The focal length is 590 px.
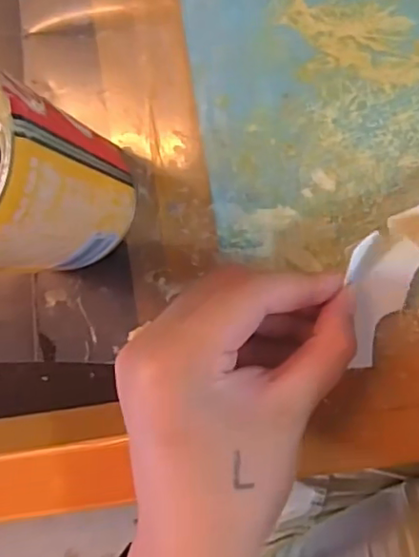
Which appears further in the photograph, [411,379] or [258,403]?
[411,379]

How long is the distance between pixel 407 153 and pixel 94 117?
14.2 centimetres

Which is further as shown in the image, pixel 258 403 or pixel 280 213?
pixel 280 213

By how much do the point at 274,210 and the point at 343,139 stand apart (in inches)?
1.75

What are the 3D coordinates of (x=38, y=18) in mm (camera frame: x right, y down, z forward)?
(-78, -121, 269)

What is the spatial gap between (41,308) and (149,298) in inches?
1.90

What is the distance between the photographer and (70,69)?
0.881 ft

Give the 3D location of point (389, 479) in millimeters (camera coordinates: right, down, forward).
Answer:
(116, 128, 381)

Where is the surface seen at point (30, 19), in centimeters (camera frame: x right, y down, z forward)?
(-8.2, -12.0, 26.9)

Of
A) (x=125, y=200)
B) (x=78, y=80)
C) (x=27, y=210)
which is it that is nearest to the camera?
(x=27, y=210)

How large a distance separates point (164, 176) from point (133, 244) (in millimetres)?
34

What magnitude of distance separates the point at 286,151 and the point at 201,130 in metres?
0.039

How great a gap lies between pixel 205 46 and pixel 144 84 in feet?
0.108

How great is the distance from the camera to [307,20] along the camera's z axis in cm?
25.4

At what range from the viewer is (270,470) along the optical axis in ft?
0.710

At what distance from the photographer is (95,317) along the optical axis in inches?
10.58

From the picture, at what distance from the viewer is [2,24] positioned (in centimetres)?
26.8

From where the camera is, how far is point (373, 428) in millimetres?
258

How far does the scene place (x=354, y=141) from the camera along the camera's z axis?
0.825 feet

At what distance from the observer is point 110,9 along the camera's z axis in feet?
0.871

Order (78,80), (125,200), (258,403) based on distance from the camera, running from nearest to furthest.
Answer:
(258,403) → (125,200) → (78,80)

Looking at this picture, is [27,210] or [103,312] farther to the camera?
[103,312]

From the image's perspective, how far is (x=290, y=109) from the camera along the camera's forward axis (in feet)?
0.835
